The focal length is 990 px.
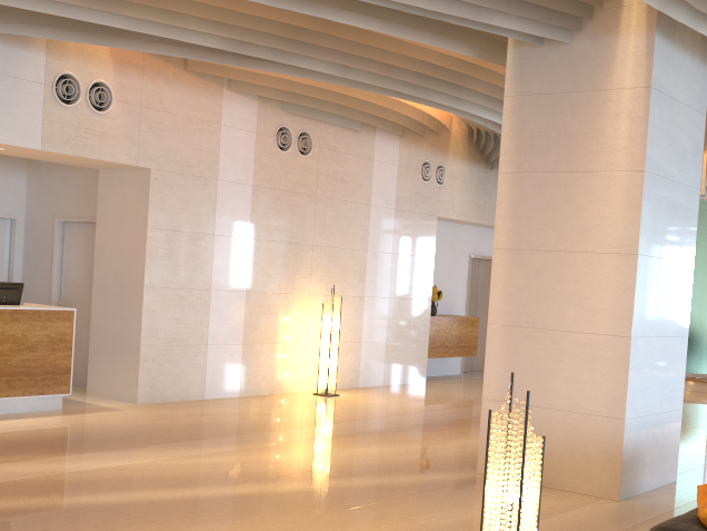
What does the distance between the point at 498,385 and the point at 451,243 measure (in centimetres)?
880

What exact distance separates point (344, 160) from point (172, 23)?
5.30m

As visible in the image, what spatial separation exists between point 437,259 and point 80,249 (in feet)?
21.1

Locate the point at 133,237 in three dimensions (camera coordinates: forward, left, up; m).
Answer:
(11.00, 2.44, 0.30)

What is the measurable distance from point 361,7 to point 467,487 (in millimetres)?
3791

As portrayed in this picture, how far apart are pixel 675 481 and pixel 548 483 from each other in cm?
135

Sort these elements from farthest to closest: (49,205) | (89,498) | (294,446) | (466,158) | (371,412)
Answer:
(466,158) → (49,205) → (371,412) → (294,446) → (89,498)

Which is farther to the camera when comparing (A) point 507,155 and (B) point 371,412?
(B) point 371,412

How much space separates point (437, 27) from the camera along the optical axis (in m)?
8.17

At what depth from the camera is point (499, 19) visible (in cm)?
746

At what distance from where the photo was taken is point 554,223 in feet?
25.8

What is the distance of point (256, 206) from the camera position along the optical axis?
12.2 m

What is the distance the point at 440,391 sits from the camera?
14.2 metres

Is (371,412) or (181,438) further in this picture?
(371,412)

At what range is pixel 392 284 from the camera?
14580mm

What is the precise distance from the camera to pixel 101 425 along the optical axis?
30.5 feet

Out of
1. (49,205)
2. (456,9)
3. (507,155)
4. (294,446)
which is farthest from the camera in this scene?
(49,205)

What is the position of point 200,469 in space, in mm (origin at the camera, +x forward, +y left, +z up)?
(7575, 1185, -1577)

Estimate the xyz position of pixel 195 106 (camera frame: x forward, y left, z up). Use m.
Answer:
(11.36, 1.81, 1.81)

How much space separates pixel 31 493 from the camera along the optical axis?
6.43 m

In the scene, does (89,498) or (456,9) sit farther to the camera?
(456,9)

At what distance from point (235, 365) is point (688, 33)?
6559 mm

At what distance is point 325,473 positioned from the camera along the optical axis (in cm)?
772
